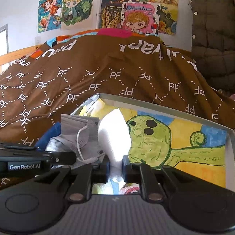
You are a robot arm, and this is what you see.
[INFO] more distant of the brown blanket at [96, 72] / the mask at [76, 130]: The brown blanket.
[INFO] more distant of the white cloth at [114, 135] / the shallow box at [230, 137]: The shallow box.
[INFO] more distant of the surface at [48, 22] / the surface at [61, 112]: The surface at [48, 22].
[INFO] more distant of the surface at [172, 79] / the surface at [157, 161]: The surface at [172, 79].
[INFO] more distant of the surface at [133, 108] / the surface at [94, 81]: The surface at [94, 81].
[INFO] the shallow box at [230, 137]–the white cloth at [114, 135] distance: 25.4 cm.
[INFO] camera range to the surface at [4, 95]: 30.4 cm.
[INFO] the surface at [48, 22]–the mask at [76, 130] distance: 111.4 cm.
